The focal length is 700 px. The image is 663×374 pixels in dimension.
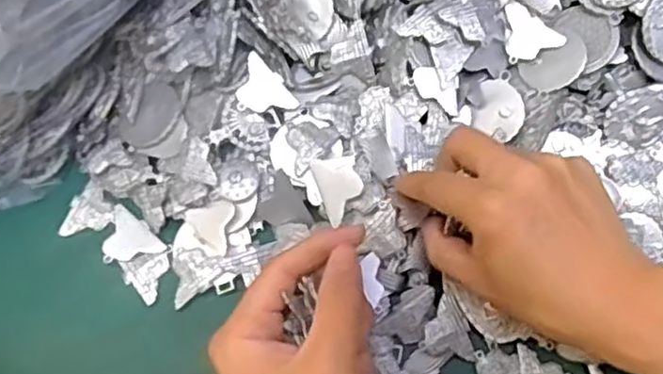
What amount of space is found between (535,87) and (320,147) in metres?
0.120

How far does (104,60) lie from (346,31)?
0.139 m

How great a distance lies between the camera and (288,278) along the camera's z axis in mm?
312

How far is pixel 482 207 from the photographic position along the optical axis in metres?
0.287

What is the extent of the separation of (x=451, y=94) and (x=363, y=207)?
0.248 ft

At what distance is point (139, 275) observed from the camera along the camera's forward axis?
0.381m

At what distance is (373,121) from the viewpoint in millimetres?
373

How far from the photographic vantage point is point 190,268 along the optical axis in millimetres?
375

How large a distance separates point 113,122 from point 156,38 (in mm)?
51

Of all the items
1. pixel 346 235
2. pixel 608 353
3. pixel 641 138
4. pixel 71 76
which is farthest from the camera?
pixel 71 76

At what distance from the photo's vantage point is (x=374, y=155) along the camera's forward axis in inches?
14.26

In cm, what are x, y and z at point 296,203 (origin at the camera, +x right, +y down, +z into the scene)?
(-1.8, 0.8, 37.6)

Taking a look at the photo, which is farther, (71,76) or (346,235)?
(71,76)

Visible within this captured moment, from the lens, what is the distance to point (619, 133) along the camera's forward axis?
14.03 inches

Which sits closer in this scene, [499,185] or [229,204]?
[499,185]

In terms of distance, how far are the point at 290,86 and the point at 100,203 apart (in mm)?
120

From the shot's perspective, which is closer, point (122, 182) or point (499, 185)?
point (499, 185)

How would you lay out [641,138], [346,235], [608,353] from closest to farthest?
1. [608,353]
2. [346,235]
3. [641,138]

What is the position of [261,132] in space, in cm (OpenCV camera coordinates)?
(-3.6, -2.9, 38.2)

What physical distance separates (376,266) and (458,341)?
5.6 cm

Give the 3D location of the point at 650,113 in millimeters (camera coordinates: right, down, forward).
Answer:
(167, -38, 350)

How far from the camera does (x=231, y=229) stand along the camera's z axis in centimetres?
37.6

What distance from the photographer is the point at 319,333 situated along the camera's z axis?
289 millimetres
